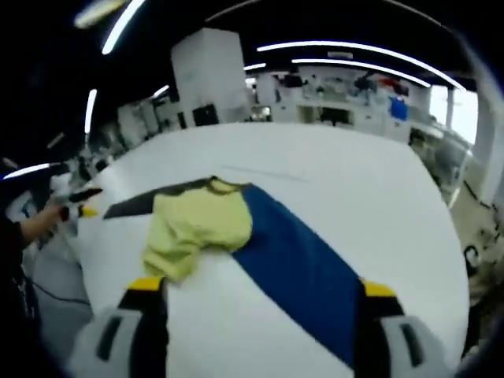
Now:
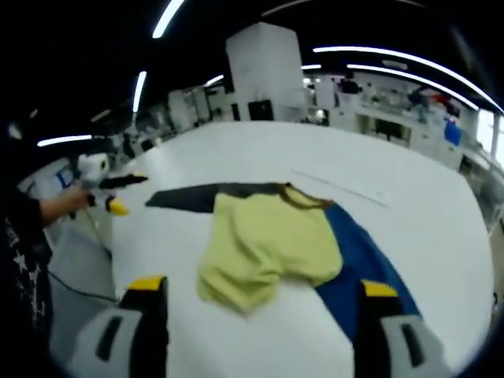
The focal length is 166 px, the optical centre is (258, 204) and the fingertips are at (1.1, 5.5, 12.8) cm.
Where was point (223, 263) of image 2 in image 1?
[156, 244]
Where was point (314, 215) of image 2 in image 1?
[232, 197]
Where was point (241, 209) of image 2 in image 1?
[172, 203]
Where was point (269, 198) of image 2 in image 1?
[197, 190]
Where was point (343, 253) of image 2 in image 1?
[255, 223]
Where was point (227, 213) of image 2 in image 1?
[163, 209]
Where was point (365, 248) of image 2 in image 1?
[278, 216]
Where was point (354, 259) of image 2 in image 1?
[266, 226]
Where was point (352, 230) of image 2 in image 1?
[266, 204]
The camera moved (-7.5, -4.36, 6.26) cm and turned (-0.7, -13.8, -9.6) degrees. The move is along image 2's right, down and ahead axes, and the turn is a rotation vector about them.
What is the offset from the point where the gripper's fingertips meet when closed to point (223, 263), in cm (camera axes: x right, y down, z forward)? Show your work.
Same point in image 1: (156, 244)
Lens distortion: large, but it mostly cancels out here
Corrected for the turn = (156, 244) rotated by (0.7, 13.8, 9.6) degrees = (201, 225)
Shift in y = 225 - 263 = -38 px
Pixels from centre = 225 - 204 = 21 px
Depth = (focal length * move down - pixels from centre * move ahead) / shift = (166 * (-4.36) - 21 * 6.26) / (-38) = (-723.76 - 131.46) / (-38) = -855.22 / (-38) = 22.5 cm
Right of the camera: about -5.1 cm
Down from the camera: about 8.5 cm
From the fingertips = (right, down, depth) - fingertips = (-5.1, 8.5, 22.5) - (1.1, 5.5, 12.8) = (-6.2, 3.0, 9.7) cm
Would the fingertips close on that exact spot? no
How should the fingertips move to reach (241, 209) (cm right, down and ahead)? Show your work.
Same point in image 1: (172, 203)
Lens distortion: too large to triangulate
Estimated depth: about 31.7 cm
Right of the camera = (x - centre x) * depth / focal length = (241 - 258) * 31.7 / 166 = -3.2 cm
Down from the camera = (y - centre y) * depth / focal length = (209 - 204) * 31.7 / 166 = 1.0 cm
From the fingertips = (right, down, depth) - fingertips = (-3.2, 1.0, 31.7) - (1.1, 5.5, 12.8) = (-4.3, -4.5, 18.9) cm
Would the fingertips close on that exact spot? no
